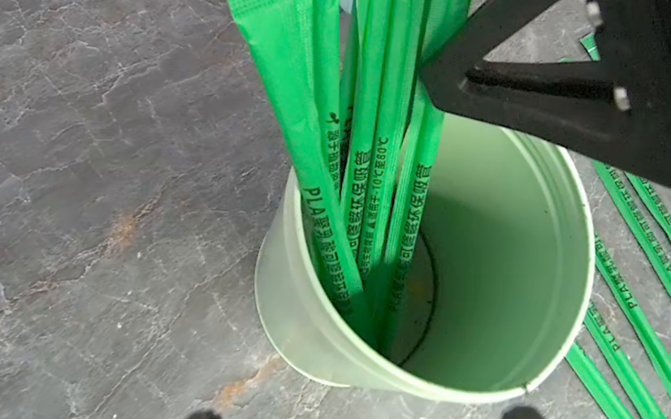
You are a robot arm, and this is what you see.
Q: So how far is the spot at pixel column 205, row 194 from the spot at pixel column 596, row 412? I need it in metres.
A: 0.261
Q: Looking at this photo, would you say the spot at pixel column 545, row 197 is nearer to the camera than the spot at pixel column 150, row 237? Return a boolean.
A: True
Q: What's the camera-distance offset of the spot at pixel column 205, row 194 beyond the spot at pixel column 299, row 82? I need it in metres.
A: 0.181
Q: Depth ordering question: the spot at pixel column 596, row 412 in front of the spot at pixel column 317, row 177 relative to the camera? Return a boolean.
A: False
Q: Distance from the spot at pixel column 299, row 82 to the spot at pixel column 317, row 177? I need it in metres.
A: 0.032
Q: camera to the spot at pixel column 79, row 34 distance pls
I need it in metres.
A: 0.327
